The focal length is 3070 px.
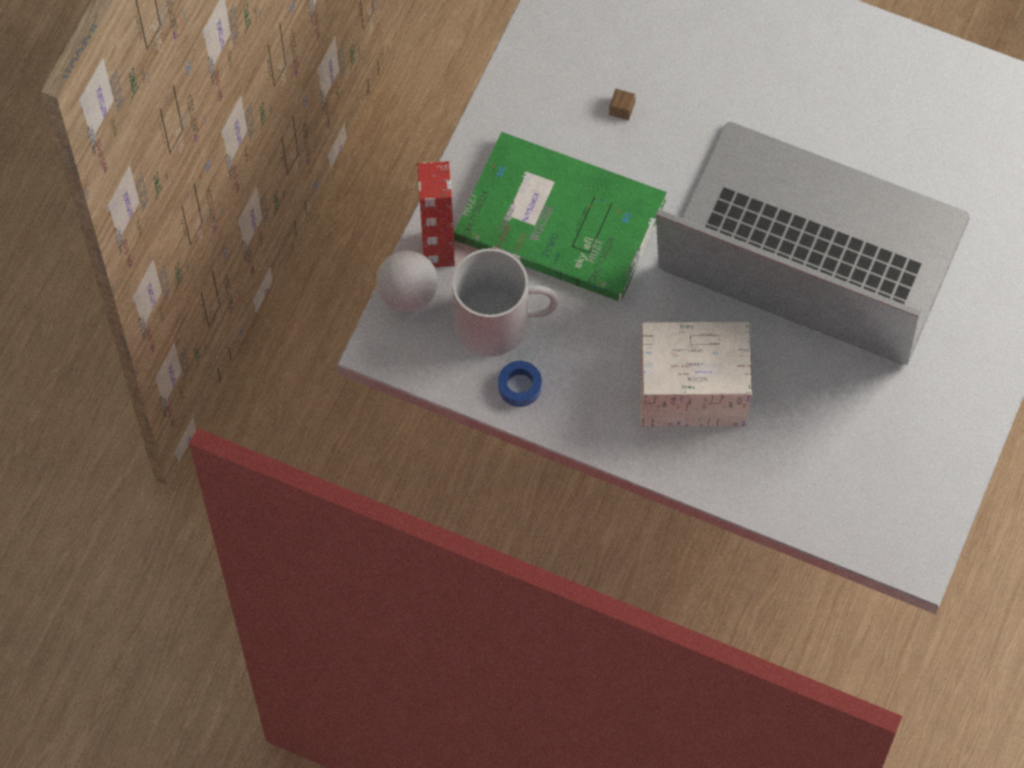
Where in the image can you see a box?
(694, 374)

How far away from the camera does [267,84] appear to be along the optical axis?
411.7 cm

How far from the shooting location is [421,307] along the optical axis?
12.259ft

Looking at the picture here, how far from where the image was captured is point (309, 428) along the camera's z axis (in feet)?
14.580

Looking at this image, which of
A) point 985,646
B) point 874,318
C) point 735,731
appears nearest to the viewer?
point 735,731

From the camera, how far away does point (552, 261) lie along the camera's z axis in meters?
3.770

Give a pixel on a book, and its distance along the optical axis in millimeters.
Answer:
(561, 216), 3794 millimeters

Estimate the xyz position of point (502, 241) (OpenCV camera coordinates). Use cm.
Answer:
(-1.2, -17.5, 378.1)

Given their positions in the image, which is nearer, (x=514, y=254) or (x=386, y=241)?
(x=514, y=254)

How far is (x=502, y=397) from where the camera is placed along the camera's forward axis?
12.192ft

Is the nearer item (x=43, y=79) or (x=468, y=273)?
(x=468, y=273)

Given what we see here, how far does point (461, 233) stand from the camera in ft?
12.418

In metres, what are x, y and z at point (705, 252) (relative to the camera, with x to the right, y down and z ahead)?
(0.229, -0.156, 3.644)

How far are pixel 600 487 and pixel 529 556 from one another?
0.147m

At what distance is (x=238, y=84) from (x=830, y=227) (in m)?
0.797

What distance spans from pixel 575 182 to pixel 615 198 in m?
0.054

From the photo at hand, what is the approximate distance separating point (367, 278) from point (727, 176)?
0.866 m

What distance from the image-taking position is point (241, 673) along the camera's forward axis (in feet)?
14.097

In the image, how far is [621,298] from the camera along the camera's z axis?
3762 mm
